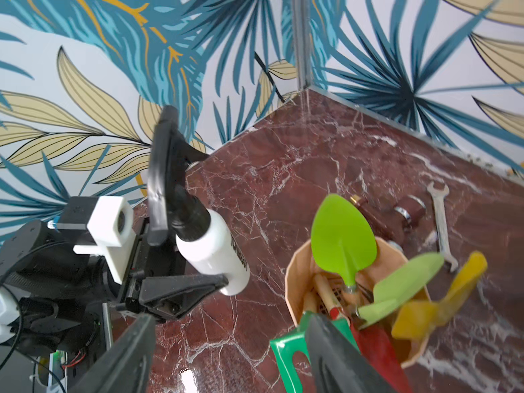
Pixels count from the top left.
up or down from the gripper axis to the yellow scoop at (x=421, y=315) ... down
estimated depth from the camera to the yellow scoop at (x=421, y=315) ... 16 centimeters
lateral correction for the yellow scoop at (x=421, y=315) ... right
